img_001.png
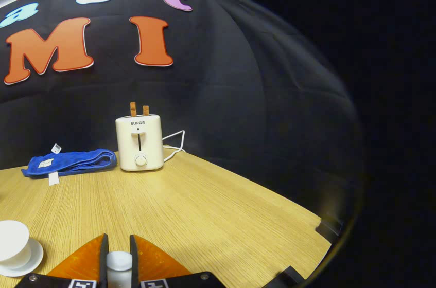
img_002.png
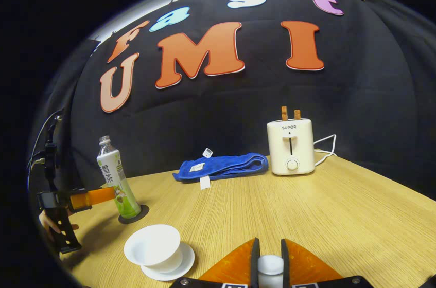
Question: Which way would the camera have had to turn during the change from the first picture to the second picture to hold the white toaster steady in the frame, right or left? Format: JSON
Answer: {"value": "right"}

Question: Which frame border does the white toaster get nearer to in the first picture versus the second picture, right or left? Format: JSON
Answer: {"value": "left"}

